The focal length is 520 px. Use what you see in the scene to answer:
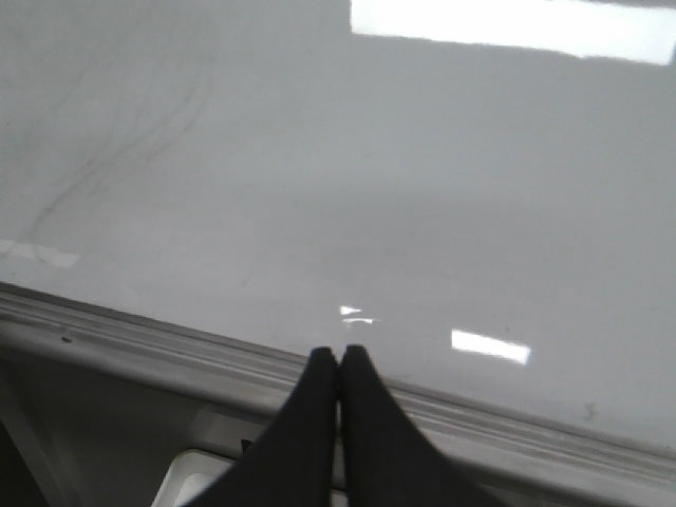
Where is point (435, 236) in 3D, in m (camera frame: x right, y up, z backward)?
(0.030, 0.002, -0.166)

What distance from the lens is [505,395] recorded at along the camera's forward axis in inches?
6.28

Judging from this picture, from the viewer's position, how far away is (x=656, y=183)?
15.9 centimetres

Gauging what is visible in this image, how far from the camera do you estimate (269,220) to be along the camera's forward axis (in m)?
0.172

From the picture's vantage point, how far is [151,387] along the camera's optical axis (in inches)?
6.60

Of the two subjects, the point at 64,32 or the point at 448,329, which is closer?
the point at 448,329

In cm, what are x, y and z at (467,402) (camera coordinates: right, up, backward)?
(3.9, -4.9, -16.0)

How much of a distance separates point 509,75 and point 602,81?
0.093 feet

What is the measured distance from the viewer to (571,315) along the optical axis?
15.9cm

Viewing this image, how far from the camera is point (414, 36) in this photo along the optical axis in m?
0.171

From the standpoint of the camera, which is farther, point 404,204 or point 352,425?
point 404,204

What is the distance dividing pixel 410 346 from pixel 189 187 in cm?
9.1

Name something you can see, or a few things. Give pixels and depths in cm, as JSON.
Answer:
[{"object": "ledge", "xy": [158, 343], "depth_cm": 16.9}]

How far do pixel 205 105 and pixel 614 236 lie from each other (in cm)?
13.9

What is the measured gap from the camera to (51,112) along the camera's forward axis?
0.608ft

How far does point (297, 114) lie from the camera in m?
0.174

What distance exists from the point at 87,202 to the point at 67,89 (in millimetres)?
42
